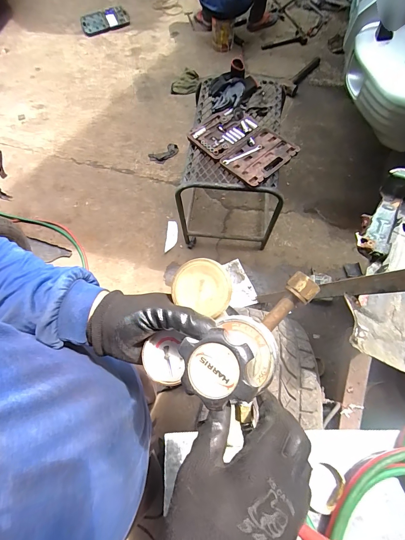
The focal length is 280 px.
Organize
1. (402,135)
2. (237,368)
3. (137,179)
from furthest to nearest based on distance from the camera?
1. (137,179)
2. (402,135)
3. (237,368)

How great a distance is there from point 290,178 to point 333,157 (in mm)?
351

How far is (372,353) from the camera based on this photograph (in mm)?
578

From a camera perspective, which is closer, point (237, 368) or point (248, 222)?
point (237, 368)

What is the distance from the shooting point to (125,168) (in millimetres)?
1879

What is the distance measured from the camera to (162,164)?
6.123 ft

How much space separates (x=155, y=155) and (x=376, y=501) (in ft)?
6.37

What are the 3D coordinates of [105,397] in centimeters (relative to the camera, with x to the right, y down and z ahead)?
(-10.9, 14.3, 31.7)

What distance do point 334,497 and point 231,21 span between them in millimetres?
2854

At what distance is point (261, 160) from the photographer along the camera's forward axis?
3.837 feet

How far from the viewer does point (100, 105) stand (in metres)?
2.15

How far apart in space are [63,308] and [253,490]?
0.26 meters

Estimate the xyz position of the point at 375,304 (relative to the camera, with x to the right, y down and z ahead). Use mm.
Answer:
(408, 83, 669)

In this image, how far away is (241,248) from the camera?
1599 mm

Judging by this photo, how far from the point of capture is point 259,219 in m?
1.68

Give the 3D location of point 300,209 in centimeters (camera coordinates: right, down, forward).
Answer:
(58.8, -36.0, 169.6)

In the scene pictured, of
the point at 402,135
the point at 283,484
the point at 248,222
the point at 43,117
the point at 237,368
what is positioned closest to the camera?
the point at 237,368

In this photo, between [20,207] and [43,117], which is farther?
[43,117]

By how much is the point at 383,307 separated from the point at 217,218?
1157 mm

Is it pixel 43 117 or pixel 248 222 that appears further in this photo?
pixel 43 117

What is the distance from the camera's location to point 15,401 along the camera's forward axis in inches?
8.32

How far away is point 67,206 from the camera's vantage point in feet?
5.77

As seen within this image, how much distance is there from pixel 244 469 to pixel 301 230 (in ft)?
5.04
